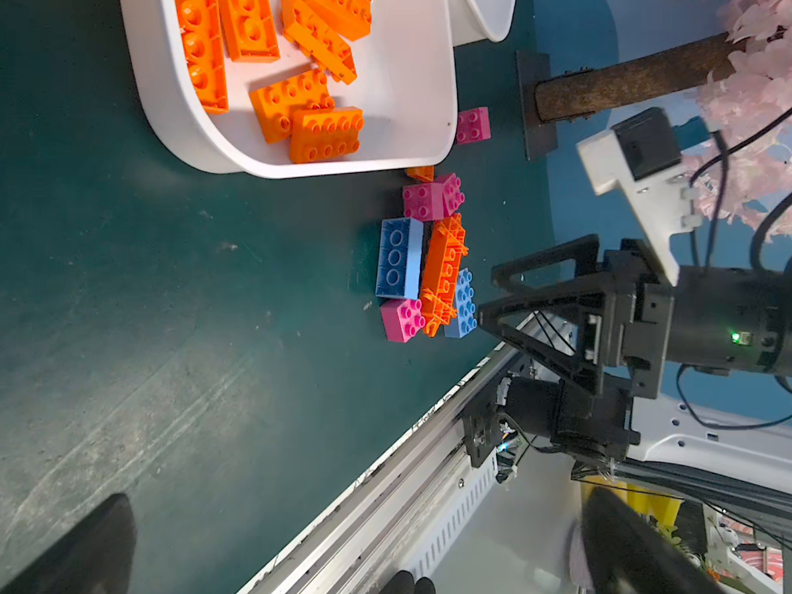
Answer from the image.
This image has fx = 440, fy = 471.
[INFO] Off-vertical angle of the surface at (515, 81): 90 degrees
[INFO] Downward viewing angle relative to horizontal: 36 degrees
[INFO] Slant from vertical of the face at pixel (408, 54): 10 degrees
